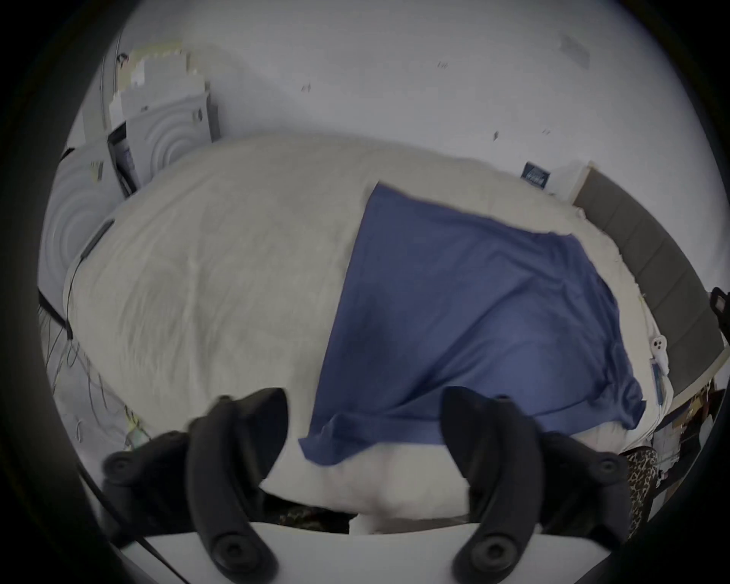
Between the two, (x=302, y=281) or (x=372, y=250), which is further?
(x=372, y=250)

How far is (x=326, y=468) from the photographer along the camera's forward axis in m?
0.138

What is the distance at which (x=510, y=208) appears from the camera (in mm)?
489

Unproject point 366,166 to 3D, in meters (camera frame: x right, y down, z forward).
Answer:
(0.002, -0.343, 0.520)

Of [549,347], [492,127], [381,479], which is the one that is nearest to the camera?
[381,479]

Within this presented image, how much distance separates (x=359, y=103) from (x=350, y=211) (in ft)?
2.932

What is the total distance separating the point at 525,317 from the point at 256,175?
62.4cm

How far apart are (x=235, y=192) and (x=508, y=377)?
0.581 m

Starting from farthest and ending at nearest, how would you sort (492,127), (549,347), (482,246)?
(492,127) > (482,246) > (549,347)

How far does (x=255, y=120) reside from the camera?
2.853ft

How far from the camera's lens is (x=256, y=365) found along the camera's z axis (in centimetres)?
18.4

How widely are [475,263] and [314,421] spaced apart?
30.2 cm

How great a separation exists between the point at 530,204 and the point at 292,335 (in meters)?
0.809

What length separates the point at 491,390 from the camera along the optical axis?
18.5 cm

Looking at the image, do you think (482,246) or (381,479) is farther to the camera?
(482,246)

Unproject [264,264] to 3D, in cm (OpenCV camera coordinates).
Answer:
(-13.4, -3.7, 26.4)

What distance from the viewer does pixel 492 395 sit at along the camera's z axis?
0.182m

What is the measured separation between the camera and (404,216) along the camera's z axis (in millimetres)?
356

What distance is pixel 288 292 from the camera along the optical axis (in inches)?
9.45

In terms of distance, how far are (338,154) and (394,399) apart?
2.198ft

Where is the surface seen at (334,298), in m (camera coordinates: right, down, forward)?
(-0.035, 0.007, 0.241)

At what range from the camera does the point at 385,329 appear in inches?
8.72

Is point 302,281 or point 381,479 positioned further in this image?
point 302,281
